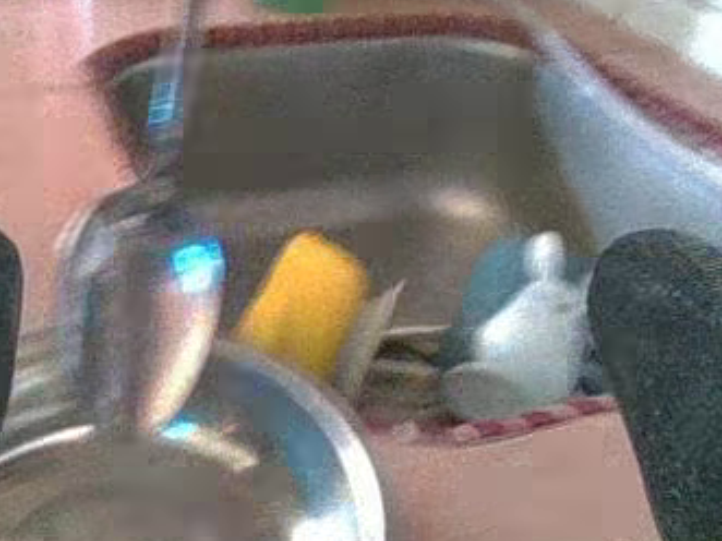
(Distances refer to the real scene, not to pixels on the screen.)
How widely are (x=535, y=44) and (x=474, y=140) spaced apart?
85 mm

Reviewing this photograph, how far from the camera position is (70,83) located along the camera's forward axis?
0.50 metres

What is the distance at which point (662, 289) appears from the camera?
0.294ft

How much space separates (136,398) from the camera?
0.22 m

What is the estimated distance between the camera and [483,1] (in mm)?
706

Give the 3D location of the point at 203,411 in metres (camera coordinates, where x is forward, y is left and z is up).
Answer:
(0.264, 0.048, -0.042)

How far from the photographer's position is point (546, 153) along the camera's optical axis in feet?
2.10

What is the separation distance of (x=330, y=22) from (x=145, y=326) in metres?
0.47

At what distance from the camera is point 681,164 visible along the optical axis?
1.706 feet

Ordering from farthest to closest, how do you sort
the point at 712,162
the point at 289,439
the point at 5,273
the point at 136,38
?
the point at 136,38 → the point at 712,162 → the point at 289,439 → the point at 5,273

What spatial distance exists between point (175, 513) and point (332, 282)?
0.793 ft

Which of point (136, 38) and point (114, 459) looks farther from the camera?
point (136, 38)

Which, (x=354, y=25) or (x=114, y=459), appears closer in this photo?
(x=114, y=459)

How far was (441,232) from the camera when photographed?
0.69m

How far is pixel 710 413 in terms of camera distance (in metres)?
0.08

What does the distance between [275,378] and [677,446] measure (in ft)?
0.59

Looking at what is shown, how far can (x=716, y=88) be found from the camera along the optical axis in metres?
0.58

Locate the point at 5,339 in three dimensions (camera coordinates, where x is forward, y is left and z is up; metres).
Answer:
(0.091, 0.038, -0.007)

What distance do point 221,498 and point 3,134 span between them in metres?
0.27

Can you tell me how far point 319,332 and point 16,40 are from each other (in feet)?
0.95

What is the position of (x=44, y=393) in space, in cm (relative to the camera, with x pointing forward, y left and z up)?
(26.7, 9.9, -3.8)

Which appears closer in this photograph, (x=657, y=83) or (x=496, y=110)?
(x=657, y=83)

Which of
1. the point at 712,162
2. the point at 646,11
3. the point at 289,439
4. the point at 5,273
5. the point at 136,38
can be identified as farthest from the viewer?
the point at 646,11
